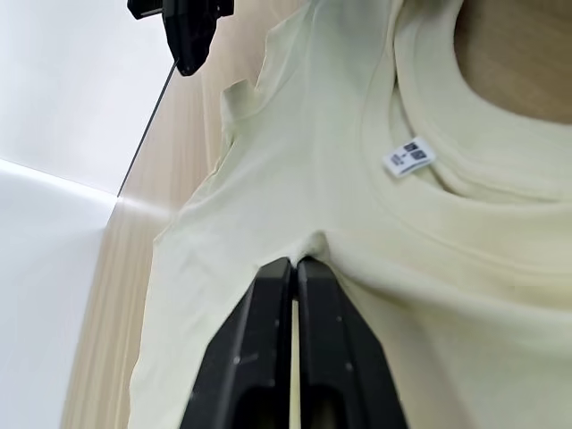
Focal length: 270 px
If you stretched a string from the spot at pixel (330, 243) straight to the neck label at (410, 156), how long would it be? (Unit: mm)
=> 49 mm
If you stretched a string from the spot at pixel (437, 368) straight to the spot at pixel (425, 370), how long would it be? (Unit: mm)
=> 4 mm
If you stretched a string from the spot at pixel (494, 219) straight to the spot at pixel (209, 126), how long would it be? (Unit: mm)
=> 348 mm
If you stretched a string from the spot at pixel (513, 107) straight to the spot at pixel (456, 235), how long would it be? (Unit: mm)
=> 54 mm
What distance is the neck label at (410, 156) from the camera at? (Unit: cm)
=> 11.2 cm
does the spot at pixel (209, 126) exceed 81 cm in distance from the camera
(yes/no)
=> no
